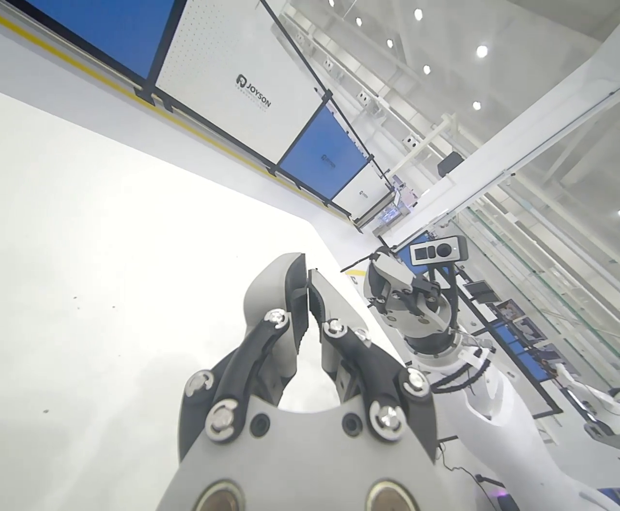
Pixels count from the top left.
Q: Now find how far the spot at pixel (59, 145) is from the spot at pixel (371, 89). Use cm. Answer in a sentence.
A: The distance of the spot at pixel (371, 89) from the spot at pixel (59, 145) is about 562.8 centimetres.
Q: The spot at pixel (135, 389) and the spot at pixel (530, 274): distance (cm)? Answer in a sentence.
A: The real-world distance between the spot at pixel (135, 389) and the spot at pixel (530, 274) is approximately 548.8 centimetres.
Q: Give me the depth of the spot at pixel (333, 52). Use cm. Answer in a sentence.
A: Looking through the camera, the spot at pixel (333, 52) is about 460.1 centimetres away.
